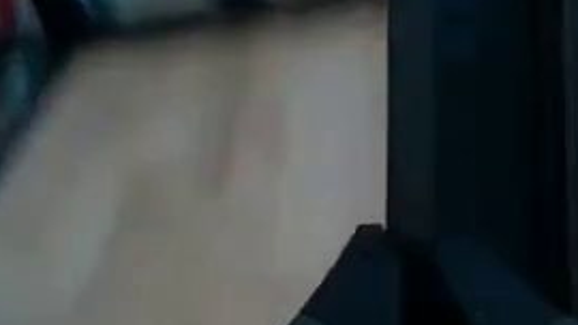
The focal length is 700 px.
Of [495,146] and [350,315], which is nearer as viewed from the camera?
[350,315]

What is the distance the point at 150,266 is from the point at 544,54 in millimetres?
427

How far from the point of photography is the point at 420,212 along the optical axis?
9.9 cm

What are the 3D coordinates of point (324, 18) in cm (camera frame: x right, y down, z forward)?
(4.1, -16.4, 78.3)

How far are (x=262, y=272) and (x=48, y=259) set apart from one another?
0.587ft

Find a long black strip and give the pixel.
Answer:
[478,33]

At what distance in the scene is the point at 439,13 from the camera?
0.105 metres

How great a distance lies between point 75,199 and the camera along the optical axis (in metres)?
0.621

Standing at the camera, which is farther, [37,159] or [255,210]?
[37,159]

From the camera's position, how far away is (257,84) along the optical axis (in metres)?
0.738

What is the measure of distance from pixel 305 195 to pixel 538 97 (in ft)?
1.416

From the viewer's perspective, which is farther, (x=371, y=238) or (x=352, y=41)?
(x=352, y=41)

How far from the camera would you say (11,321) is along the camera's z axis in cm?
50.1

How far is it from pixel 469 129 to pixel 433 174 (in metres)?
0.017

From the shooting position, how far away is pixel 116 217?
58.7cm

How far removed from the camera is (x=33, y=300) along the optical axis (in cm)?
51.5

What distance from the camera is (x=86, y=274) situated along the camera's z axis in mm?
530

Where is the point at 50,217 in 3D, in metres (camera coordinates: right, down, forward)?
(-0.200, 0.045, 0.606)
